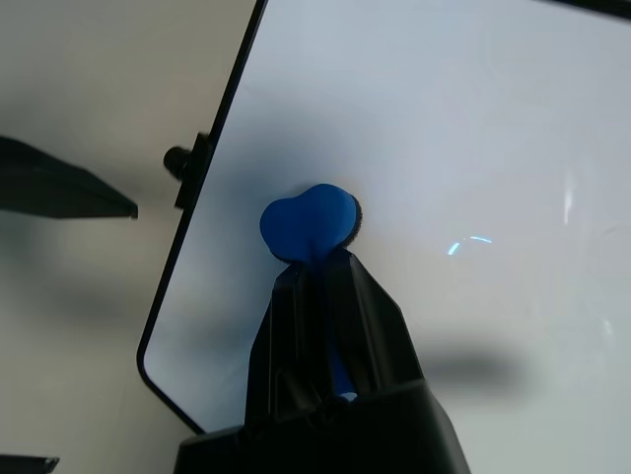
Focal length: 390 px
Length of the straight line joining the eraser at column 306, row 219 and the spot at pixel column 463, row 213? 69 mm
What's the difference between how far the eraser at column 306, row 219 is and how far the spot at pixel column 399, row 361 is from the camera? 54 mm
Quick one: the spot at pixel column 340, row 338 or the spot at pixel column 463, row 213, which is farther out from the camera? the spot at pixel column 463, row 213
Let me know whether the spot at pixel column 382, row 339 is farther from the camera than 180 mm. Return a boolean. false
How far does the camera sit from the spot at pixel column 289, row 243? 134 mm
